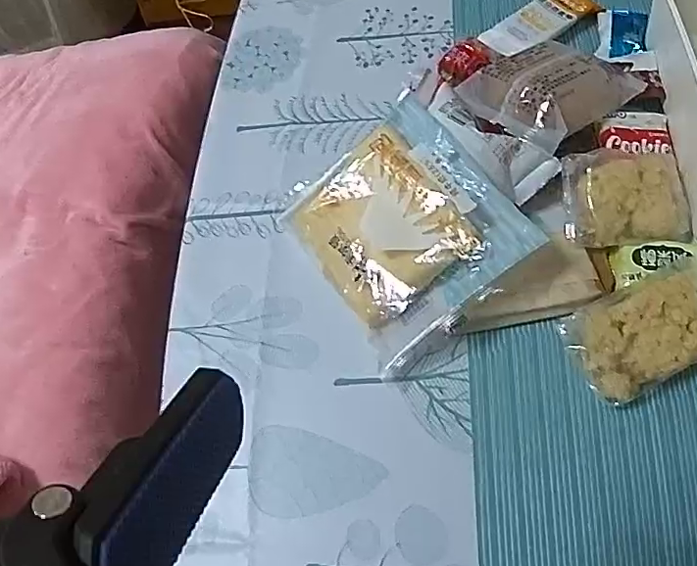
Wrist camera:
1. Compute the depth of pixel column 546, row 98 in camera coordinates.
About 0.390 m
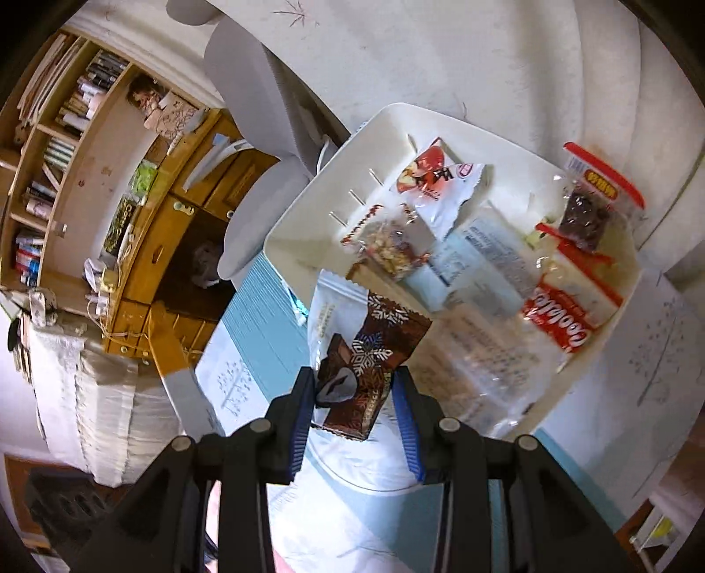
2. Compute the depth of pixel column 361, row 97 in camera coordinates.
About 0.328 m
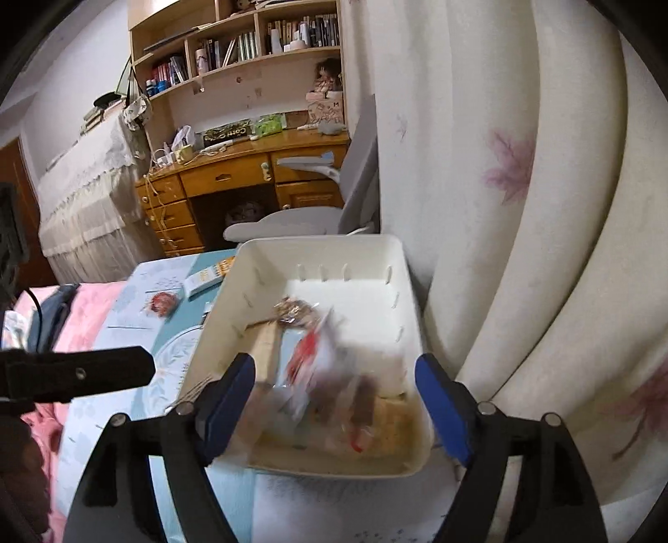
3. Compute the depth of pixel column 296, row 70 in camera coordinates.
About 1.070 m
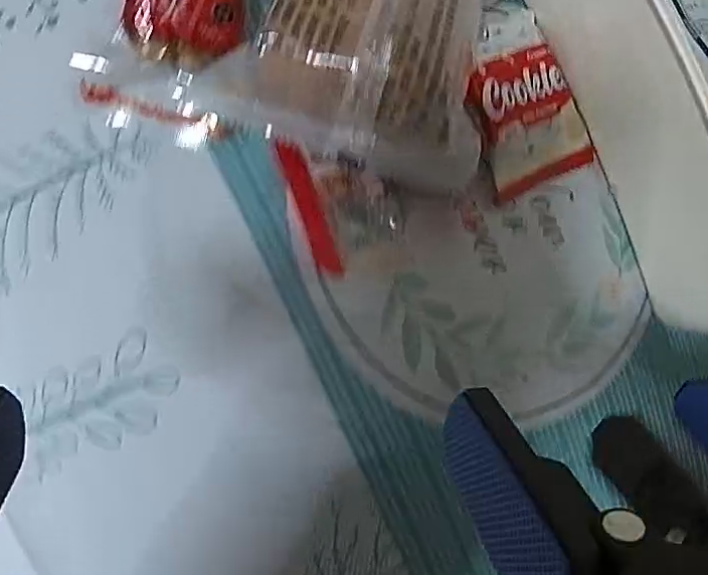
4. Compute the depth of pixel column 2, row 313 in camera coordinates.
About 0.210 m
